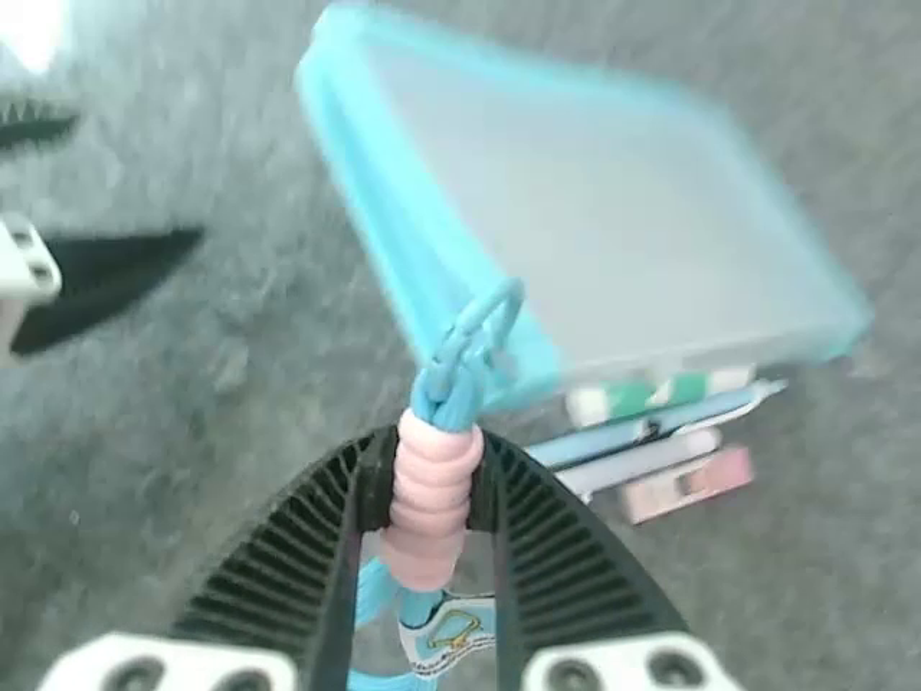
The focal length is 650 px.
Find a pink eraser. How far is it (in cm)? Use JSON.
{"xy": [682, 485], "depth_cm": 30.4}
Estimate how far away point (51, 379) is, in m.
0.270
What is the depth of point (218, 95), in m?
0.286
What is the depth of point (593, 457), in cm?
29.8
